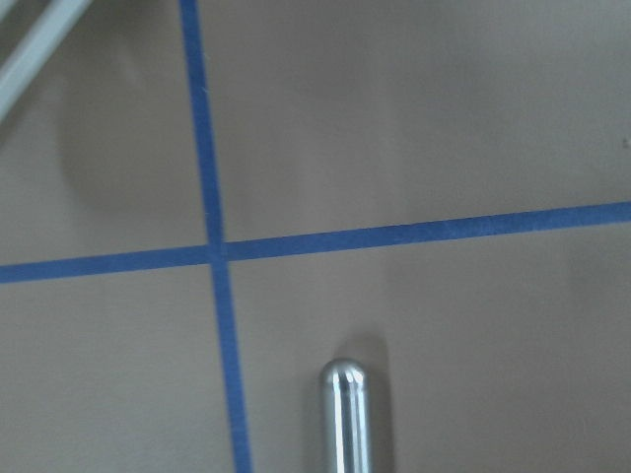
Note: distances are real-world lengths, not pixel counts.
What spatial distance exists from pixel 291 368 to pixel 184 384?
58 millimetres

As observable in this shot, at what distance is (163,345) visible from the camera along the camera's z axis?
243mm

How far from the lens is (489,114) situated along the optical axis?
0.737ft

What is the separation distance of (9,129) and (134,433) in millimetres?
179

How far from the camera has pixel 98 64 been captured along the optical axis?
9.62 inches

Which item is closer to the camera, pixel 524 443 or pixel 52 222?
pixel 524 443

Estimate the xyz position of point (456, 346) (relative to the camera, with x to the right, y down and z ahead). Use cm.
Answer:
(7.0, 5.3, 22.8)

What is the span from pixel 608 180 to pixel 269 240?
0.17 m

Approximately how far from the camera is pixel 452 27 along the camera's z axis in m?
0.23

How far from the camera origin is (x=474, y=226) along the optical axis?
22.6 centimetres

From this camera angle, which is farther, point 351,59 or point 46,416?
point 46,416

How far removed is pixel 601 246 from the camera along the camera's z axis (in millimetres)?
220

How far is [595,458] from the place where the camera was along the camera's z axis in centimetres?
22.2

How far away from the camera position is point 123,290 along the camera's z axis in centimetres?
24.5

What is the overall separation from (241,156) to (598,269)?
0.18 m

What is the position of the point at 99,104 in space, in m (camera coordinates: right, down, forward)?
(-0.116, -0.072, 0.245)

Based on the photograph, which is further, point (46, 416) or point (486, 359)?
point (46, 416)

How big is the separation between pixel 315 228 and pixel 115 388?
0.14 meters

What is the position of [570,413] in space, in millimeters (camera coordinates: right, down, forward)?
(124, 85, 223)

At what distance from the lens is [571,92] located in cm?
22.0

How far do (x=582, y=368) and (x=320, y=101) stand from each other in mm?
184
